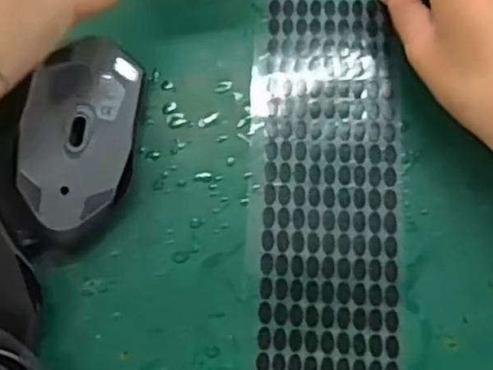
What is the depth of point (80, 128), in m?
0.340
